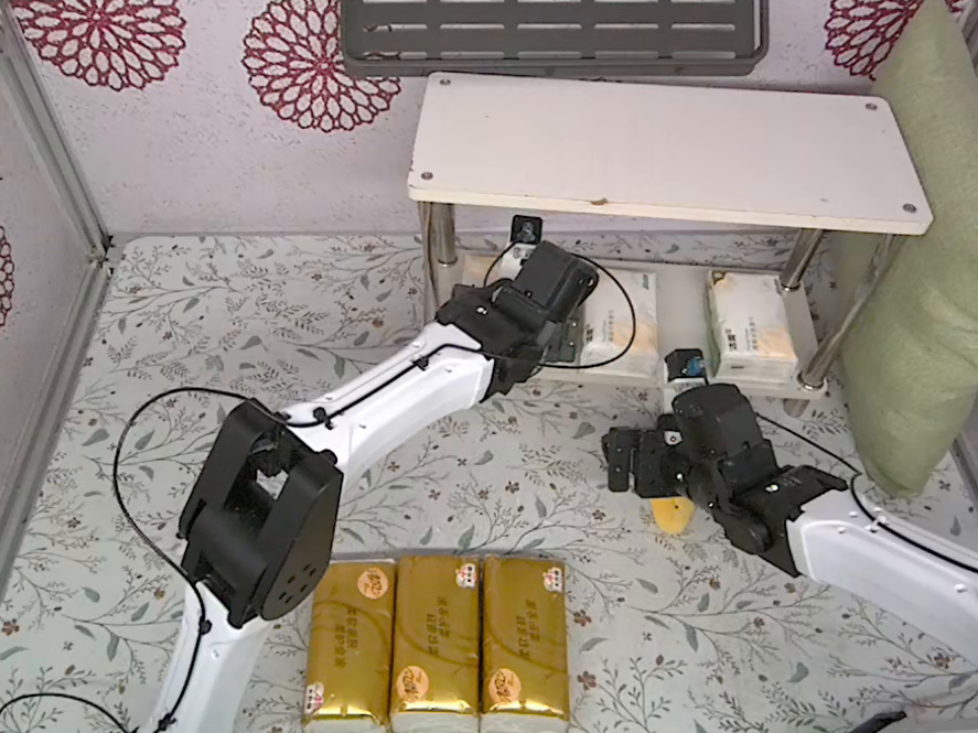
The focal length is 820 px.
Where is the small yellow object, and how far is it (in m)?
(673, 516), 0.929 m
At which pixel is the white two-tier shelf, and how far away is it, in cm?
(752, 157), 83.8 cm
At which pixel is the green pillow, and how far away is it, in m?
(939, 310), 0.775 m
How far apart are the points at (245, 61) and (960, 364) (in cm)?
88.9
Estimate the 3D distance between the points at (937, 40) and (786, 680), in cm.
70.5
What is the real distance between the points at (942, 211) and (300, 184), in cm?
81.9
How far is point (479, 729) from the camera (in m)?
0.784
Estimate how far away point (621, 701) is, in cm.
82.3
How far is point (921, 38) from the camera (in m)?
0.919
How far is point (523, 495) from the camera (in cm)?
97.3
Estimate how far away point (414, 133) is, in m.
0.854
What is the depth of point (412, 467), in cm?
99.4
